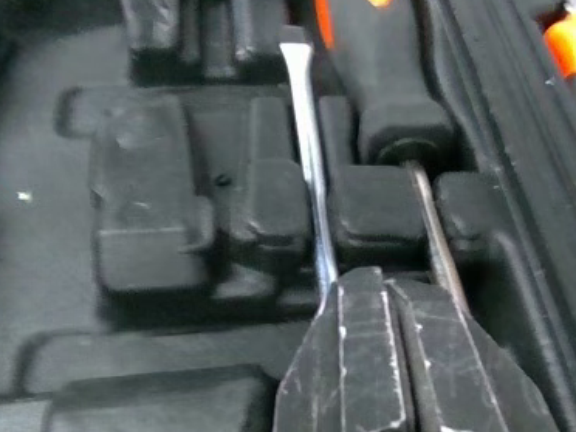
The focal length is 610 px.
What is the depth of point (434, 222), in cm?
13.2
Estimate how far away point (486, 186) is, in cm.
13.6
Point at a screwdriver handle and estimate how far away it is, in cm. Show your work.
Pixel: (366, 16)
Opposite edges: (335, 63), (417, 37)
Size in the image = sqrt((417 - 335)^2 + (63 - 37)^2) = 86 px
Actual size ≈ 2.3 cm
Depth = focal length * actual size / size in the image = 610 * 2.3 / 86 = 16.3 cm
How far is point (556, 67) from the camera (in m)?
0.149
